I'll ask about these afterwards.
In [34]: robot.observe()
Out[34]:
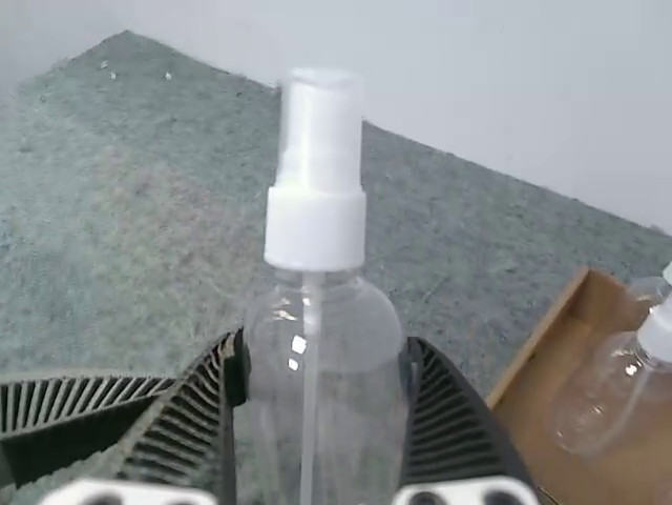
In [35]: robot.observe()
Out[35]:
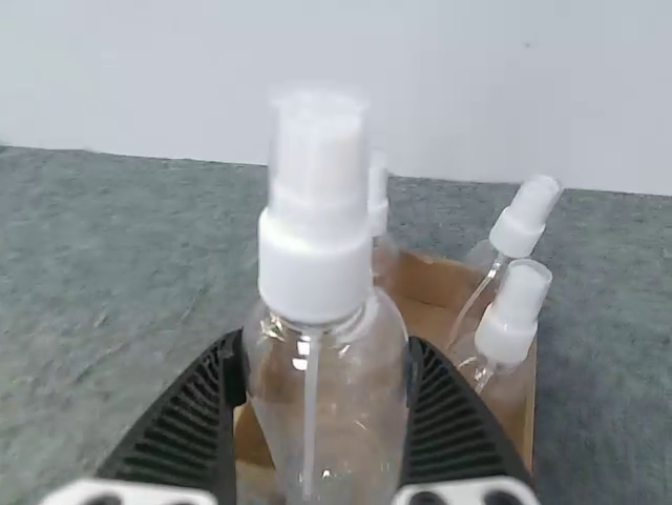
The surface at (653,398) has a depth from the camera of 35 cm.
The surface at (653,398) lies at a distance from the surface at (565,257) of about 14 cm.
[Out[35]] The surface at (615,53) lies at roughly 44 cm from the camera.
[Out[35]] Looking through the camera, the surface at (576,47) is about 45 cm away.
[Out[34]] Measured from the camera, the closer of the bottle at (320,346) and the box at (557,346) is the bottle.
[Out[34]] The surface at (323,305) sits 11 cm from the camera.
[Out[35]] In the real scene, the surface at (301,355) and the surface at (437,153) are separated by 48 cm, point to point.
